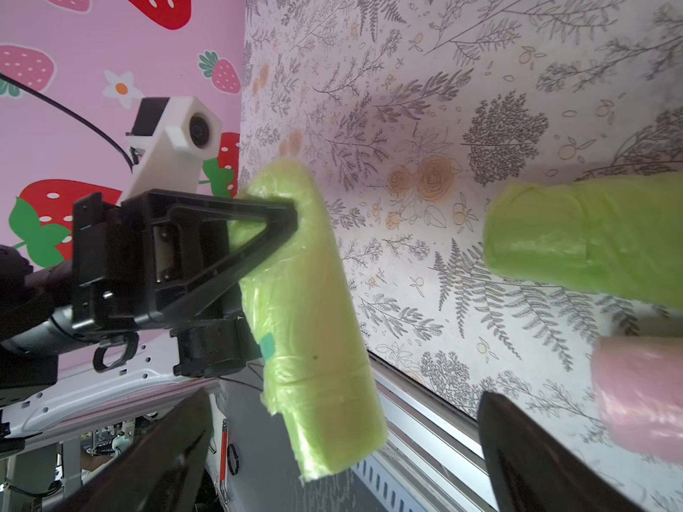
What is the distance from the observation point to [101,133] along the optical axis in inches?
20.85

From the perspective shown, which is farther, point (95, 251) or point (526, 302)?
point (526, 302)

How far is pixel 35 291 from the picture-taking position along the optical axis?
0.512ft

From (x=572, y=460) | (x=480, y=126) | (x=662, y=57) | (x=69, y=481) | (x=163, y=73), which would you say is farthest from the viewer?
(x=69, y=481)

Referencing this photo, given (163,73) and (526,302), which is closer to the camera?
(526,302)

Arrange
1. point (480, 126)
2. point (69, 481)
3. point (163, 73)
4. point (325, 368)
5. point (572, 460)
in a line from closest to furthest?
point (572, 460)
point (325, 368)
point (480, 126)
point (163, 73)
point (69, 481)

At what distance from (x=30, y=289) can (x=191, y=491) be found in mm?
151

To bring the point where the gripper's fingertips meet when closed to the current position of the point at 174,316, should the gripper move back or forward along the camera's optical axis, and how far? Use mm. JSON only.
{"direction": "forward", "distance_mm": 47}

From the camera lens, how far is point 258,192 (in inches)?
6.10

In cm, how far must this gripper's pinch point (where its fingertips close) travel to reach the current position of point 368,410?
3.8

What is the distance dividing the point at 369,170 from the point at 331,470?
270mm

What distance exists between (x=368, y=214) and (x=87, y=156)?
55.2cm

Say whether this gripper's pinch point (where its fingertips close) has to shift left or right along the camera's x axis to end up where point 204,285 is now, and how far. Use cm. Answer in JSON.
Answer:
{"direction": "left", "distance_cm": 6.8}

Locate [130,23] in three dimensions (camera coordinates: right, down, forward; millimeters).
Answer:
(-394, -406, 528)

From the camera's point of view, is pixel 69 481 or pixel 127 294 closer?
pixel 127 294

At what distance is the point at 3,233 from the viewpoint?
478 millimetres

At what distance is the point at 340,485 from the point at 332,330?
335 mm

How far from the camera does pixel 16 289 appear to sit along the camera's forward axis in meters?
0.15

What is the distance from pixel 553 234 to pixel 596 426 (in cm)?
12.2

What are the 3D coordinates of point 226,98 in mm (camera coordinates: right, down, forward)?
(-264, -339, 654)

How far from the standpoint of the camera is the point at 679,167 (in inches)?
5.90

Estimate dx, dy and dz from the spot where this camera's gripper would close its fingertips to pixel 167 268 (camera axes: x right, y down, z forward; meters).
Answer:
(-0.088, -0.043, 0.047)

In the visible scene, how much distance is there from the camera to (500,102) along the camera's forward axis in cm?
21.6

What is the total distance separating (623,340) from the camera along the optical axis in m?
0.15

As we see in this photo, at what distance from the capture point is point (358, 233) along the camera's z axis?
33.9cm

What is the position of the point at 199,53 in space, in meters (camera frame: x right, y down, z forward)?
(-0.303, -0.404, 0.603)

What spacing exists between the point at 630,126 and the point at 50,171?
0.76 metres
